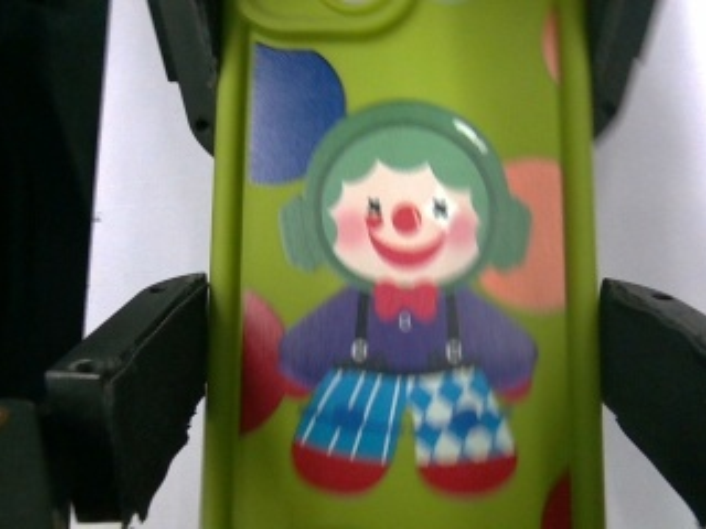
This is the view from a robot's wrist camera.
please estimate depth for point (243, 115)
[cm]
That's 9 cm.
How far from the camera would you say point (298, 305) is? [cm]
8 cm.
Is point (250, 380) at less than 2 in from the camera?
nope
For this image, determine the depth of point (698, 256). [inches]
Point (698, 256) sits about 7 in away.
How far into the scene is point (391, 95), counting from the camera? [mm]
About 86 mm.
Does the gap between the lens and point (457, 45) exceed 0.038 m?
yep
